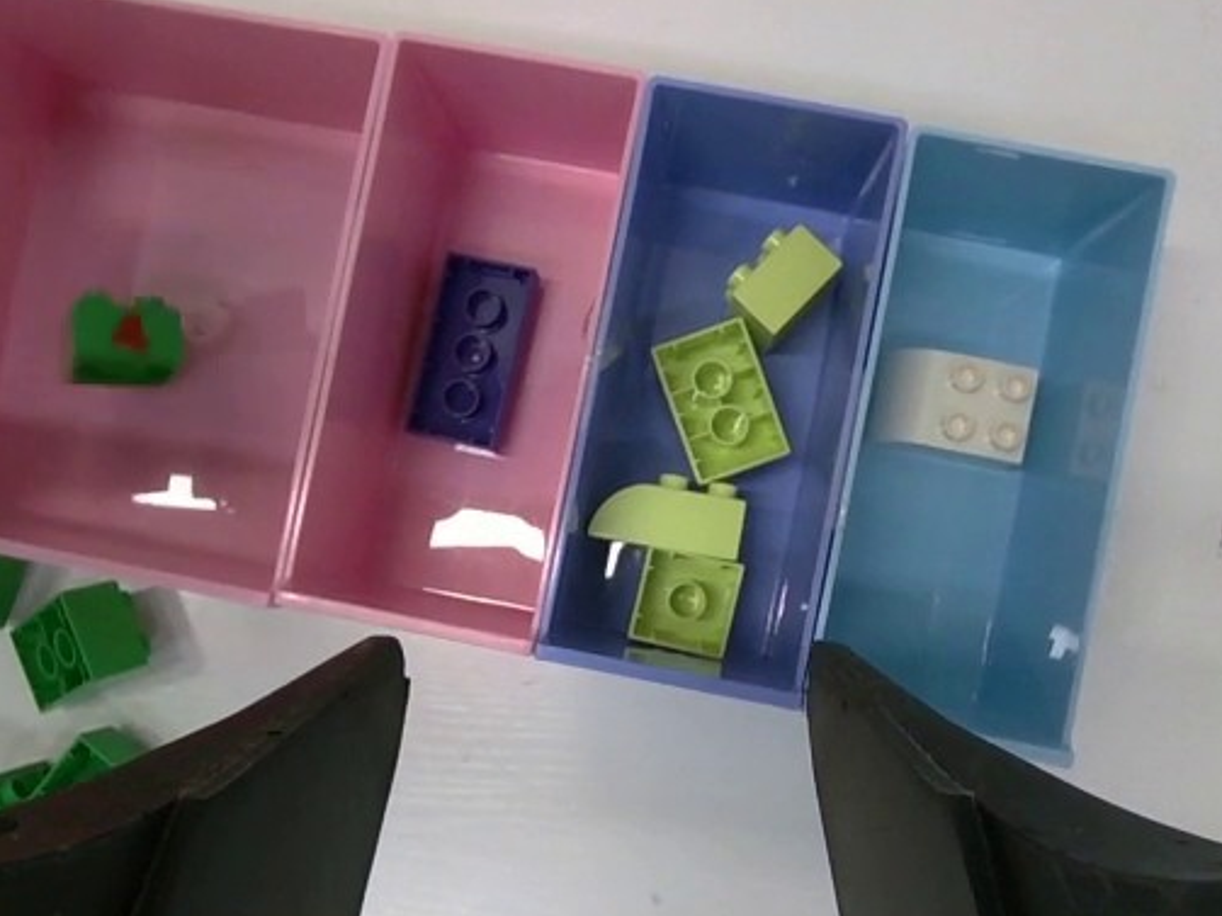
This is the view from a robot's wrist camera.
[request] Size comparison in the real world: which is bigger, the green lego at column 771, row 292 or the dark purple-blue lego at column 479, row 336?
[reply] dark purple-blue lego
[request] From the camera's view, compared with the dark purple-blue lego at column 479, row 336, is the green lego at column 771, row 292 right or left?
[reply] right
